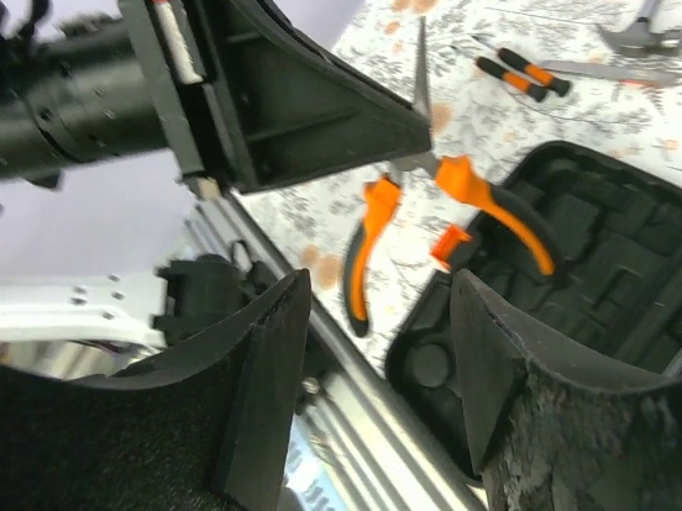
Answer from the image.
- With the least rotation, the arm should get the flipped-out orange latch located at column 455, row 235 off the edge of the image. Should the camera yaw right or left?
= left
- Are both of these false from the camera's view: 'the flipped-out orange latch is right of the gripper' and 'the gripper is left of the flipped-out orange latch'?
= no
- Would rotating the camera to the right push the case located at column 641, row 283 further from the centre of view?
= no
